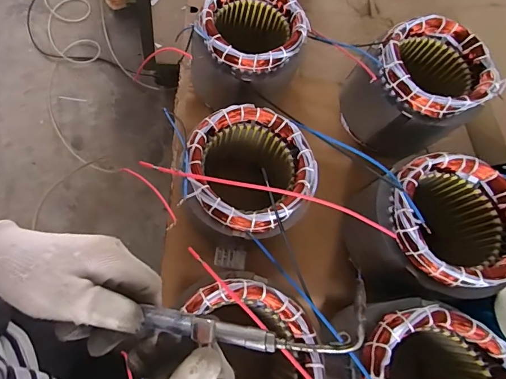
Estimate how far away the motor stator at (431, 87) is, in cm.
54.1
